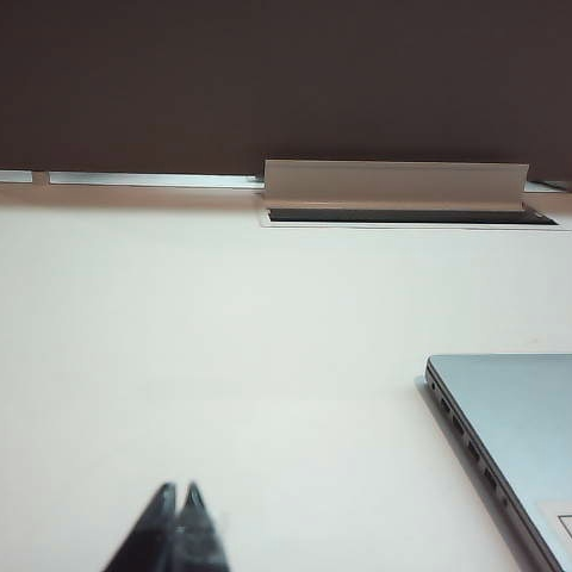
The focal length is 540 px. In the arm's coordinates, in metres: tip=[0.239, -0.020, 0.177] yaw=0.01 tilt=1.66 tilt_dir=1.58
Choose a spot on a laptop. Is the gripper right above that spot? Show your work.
Laptop: pixel (533, 417)
Going straight down, the gripper lands: below the picture
Gap right in the picture ≈ 0.192 m
Gap up in the picture ≈ 0.202 m
Picture right, in the arm's axes = (cos(yaw), sin(yaw)) = (cos(0.01), sin(0.01)) = (1.000, 0.010)
Picture up, in the arm's axes = (-sin(yaw), cos(yaw)) = (-0.010, 1.000)
Move = gap right × picture right + gap up × picture up = 0.192 × (1.000, 0.010) + 0.202 × (-0.010, 1.000) = (0.190, 0.204) m
New position = tip + move = (0.239, -0.020) + (0.190, 0.204) = (0.429, 0.184) m
Length of the move = √(0.190² + 0.204²) = 0.279 m
Lined up (within 0.02 m)? 0.279 ≥ 0.02, so no
